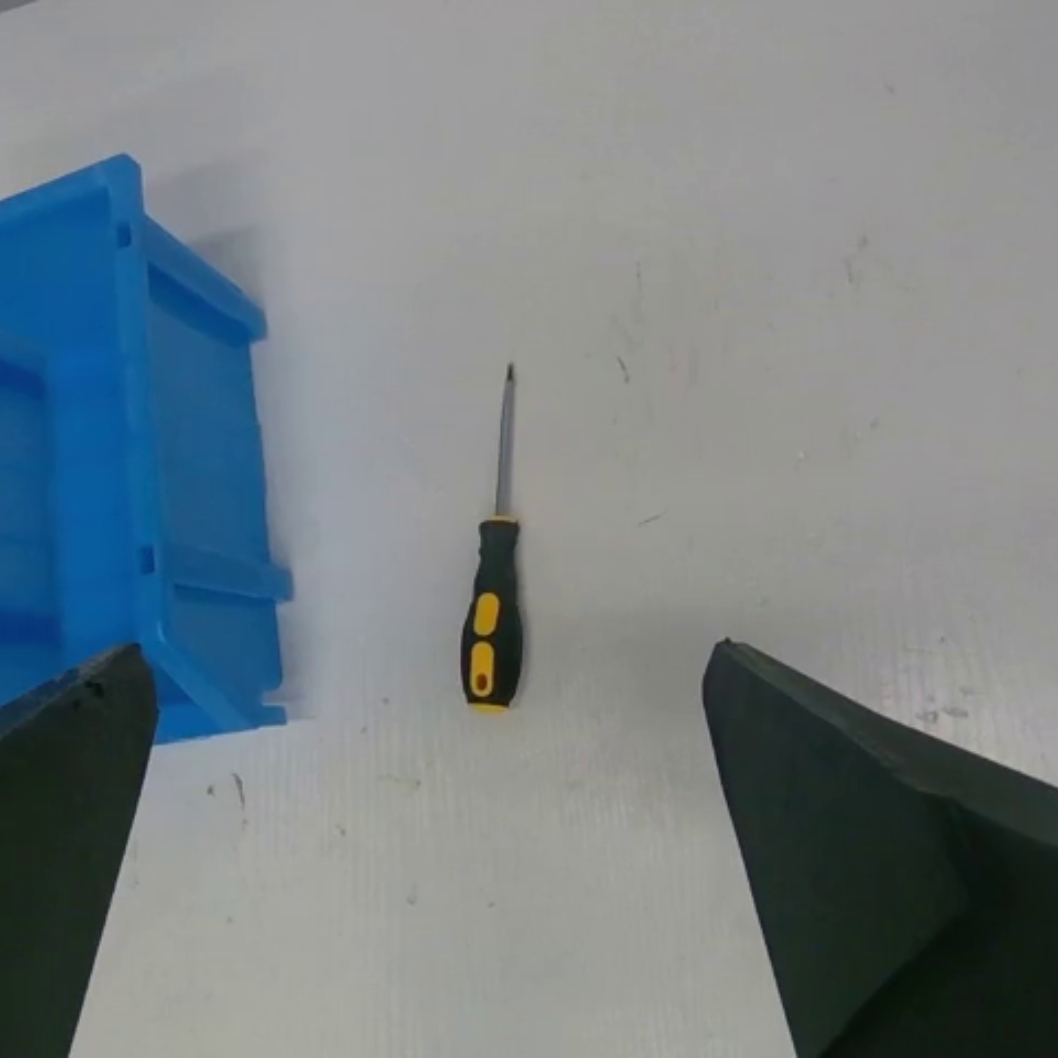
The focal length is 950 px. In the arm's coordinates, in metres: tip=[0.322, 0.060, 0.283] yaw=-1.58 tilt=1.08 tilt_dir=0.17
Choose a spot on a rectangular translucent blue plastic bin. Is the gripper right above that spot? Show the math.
Rectangular translucent blue plastic bin: pixel (58, 446)
Spot straight below the gripper: (645, 683)
Gap right in the picture ≈ -0.310 m
Gap up in the picture ≈ 0.132 m
Picture right, in the arm's axes = (cos(yaw), sin(yaw)) = (cos(-1.58), sin(-1.58)) = (-0.009, -1.000)
Picture up, in the arm's axes = (-sin(yaw), cos(yaw)) = (1.000, -0.009)
Move = gap right · picture right + gap up · picture up = -0.310 · (-0.009, -1.000) + 0.132 · (1.000, -0.009) = (0.135, 0.309) m
Target = tip + move = (0.322, 0.060) + (0.135, 0.309) = (0.457, 0.369) m
Distance to move = √(0.135² + 0.309²) = 0.337 m
Lined up (within 0.02 m)? 0.337 ≥ 0.02, so no
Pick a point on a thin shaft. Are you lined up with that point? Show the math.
Thin shaft: pixel (512, 364)
Spot straight below the gripper: (645, 683)
Gap right in the picture ≈ -0.054 m
Gap up in the picture ≈ 0.148 m
Picture right, in the arm's axes = (cos(yaw), sin(yaw)) = (cos(-1.58), sin(-1.58)) = (-0.009, -1.000)
Picture up, in the arm's axes = (-sin(yaw), cos(yaw)) = (1.000, -0.009)
Move = gap right · picture right + gap up · picture up = -0.054 · (-0.009, -1.000) + 0.148 · (1.000, -0.009) = (0.148, 0.053) m
Target = tip + move = (0.322, 0.060) + (0.148, 0.053) = (0.470, 0.113) m
Distance to move = √(0.148² + 0.053²) = 0.157 m
Lined up (within 0.02 m)? 0.157 ≥ 0.02, so no
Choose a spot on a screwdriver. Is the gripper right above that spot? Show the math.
Screwdriver: pixel (494, 627)
Spot straight below the gripper: (645, 683)
Gap right in the picture ≈ -0.059 m
Gap up in the picture ≈ 0.024 m
Picture right, in the arm's axes = (cos(yaw), sin(yaw)) = (cos(-1.58), sin(-1.58)) = (-0.009, -1.000)
Picture up, in the arm's axes = (-sin(yaw), cos(yaw)) = (1.000, -0.009)
Move = gap right · picture right + gap up · picture up = -0.059 · (-0.009, -1.000) + 0.024 · (1.000, -0.009) = (0.025, 0.059) m
Target = tip + move = (0.322, 0.060) + (0.025, 0.059) = (0.347, 0.119) m
Distance to move = √(0.025² + 0.059²) = 0.064 m
Lined up (within 0.02 m)? 0.064 ≥ 0.02, so no
